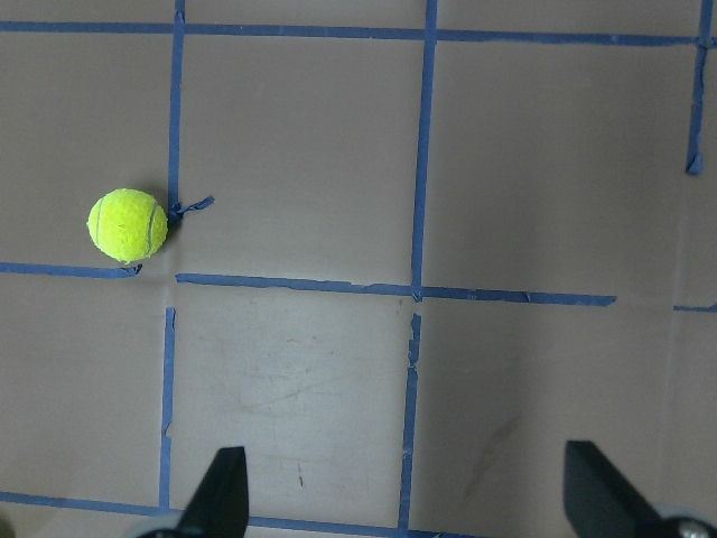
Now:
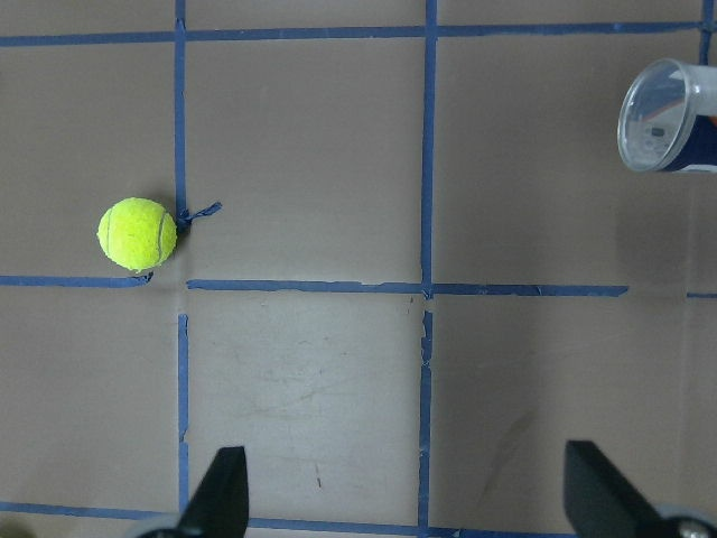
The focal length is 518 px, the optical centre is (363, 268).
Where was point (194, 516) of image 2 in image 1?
on the gripper
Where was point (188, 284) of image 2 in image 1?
[177, 277]
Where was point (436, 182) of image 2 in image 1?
[430, 185]
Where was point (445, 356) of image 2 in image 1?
[432, 360]
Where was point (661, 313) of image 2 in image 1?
[648, 324]
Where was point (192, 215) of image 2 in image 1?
[183, 209]
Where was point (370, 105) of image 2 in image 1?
[367, 106]
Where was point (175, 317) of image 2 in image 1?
[162, 310]
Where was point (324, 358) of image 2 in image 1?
[311, 356]
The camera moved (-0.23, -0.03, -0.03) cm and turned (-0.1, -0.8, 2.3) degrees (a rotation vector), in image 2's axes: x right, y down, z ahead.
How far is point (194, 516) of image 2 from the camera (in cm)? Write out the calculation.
Same point in image 1: it moves with the camera, so can't triangulate
Estimated depth ≈ 11.2 cm
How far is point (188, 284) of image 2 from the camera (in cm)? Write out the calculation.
Same point in image 1: (177, 277)
Lens distortion: small
With the camera's turn undone = (177, 277) rotated by (0.1, 0.8, -2.3) degrees = (186, 283)
Shift in x = 186 − 188 = -2 px, too small to triangulate
Estimated depth ≈ 51.3 cm
